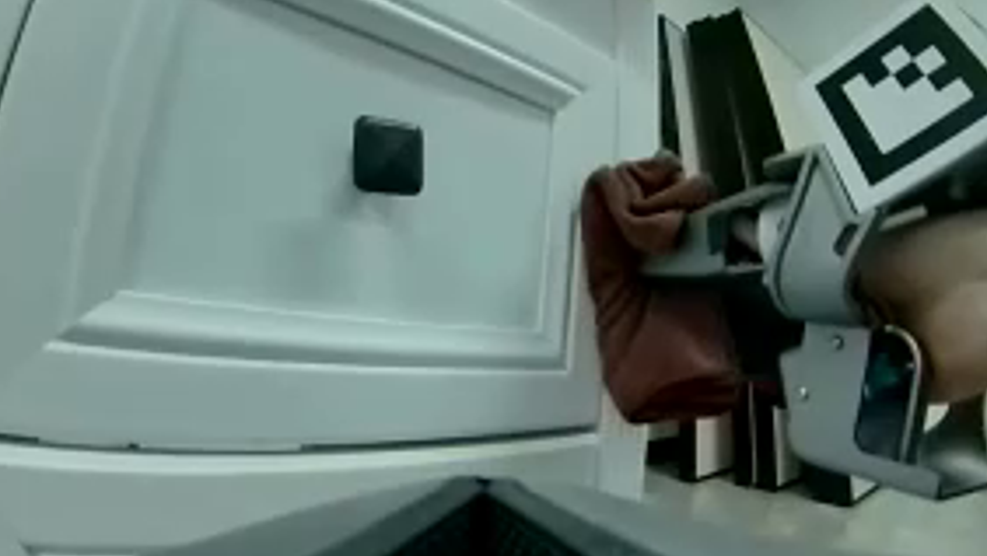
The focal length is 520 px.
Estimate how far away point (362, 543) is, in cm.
7.8
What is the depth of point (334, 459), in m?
0.194
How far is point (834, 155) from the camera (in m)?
0.159
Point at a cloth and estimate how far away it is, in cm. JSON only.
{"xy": [666, 354], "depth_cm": 24.3}
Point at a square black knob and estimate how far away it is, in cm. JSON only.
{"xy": [386, 148], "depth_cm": 20.9}
